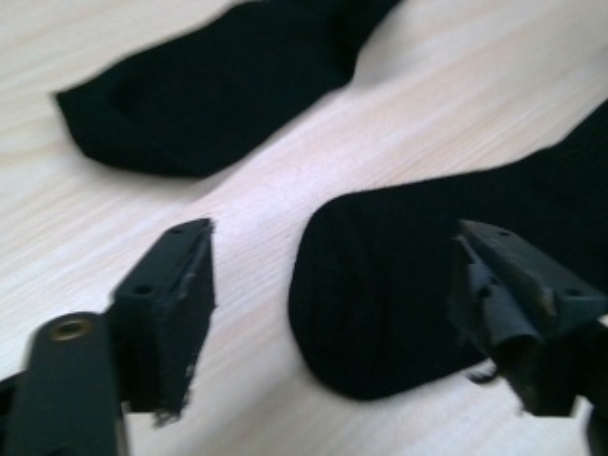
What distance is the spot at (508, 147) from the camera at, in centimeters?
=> The spot at (508, 147) sits about 21.5 centimeters away.
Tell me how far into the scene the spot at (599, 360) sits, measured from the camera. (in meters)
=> Depth: 0.067 meters.
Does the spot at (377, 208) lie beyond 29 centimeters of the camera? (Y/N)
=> N
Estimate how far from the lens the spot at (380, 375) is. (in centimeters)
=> About 15.0 centimeters.
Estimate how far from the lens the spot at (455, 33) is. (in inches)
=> About 10.1 inches.
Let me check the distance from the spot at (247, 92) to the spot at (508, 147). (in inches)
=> Just about 5.4 inches.
